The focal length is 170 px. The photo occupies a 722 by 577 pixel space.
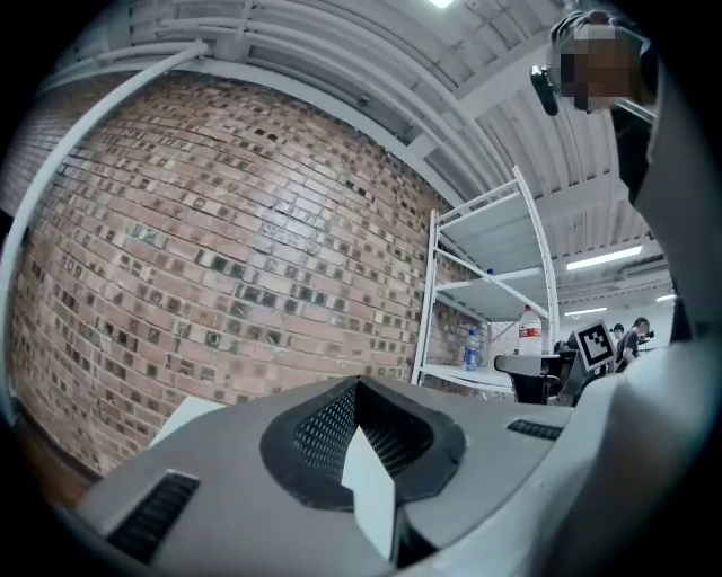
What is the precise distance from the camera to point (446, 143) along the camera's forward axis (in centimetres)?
107.5

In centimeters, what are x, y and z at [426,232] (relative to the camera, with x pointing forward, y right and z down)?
(111.2, 44.1, -36.0)

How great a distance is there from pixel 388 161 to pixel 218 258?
1189 mm

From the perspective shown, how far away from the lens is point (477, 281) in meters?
0.73

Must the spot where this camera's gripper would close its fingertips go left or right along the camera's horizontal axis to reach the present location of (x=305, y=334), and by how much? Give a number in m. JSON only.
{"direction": "left", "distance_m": 0.225}

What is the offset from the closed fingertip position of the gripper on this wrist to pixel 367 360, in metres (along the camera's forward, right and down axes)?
(0.614, 0.011, 0.283)

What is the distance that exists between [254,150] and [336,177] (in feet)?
1.42

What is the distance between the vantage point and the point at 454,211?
0.94m

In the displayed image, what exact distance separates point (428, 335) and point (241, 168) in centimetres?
120.4

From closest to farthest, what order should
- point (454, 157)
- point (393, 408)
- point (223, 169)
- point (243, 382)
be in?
point (393, 408) → point (243, 382) → point (223, 169) → point (454, 157)

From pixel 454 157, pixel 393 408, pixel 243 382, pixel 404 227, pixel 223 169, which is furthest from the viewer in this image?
pixel 454 157

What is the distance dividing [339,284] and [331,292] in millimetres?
50

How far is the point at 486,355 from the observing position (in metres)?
1.29

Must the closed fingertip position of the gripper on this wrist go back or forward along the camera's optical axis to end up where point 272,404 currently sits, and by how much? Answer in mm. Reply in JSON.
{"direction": "back", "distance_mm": 49}

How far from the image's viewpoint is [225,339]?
0.46 meters

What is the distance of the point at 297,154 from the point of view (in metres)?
0.71

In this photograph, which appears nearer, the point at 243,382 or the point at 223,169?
the point at 243,382

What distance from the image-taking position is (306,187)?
71.0cm

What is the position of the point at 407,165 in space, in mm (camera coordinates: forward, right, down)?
(1177, 357, -956)

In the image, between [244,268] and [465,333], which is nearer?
[244,268]

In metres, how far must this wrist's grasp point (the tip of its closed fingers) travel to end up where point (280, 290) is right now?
0.57

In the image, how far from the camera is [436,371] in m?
0.71

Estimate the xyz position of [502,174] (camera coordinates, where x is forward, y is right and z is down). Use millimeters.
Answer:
(1216, 1365, -1086)

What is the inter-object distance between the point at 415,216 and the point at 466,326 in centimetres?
91.7

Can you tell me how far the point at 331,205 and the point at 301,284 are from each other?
1.326 feet

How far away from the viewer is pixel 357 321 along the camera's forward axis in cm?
73.0

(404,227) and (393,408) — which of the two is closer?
(393,408)
